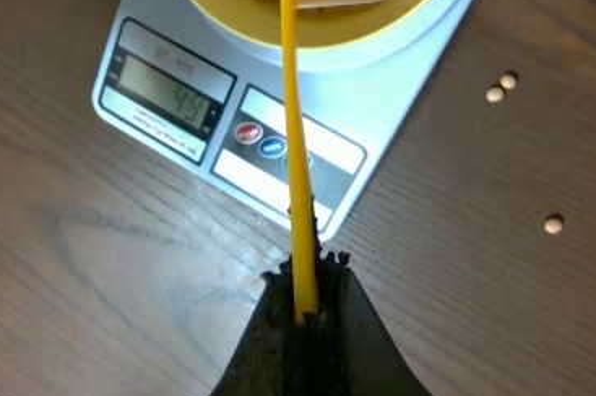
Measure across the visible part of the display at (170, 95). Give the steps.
Real span ≈ 5.1 cm
Edges: (124, 69), (206, 116)
Span in the image = sqrt((206 - 124)^2 + (116 - 69)^2) = 95 px
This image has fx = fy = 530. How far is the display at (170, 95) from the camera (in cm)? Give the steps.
Distance = focal length * real span / span in the image = 530 * 5.1 / 95 = 28.5 cm
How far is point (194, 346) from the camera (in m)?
0.32
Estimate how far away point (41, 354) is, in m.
0.35
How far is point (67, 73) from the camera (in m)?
0.31
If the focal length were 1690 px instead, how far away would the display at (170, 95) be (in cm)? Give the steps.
Distance = focal length * real span / span in the image = 1690 * 5.1 / 95 = 90.7 cm
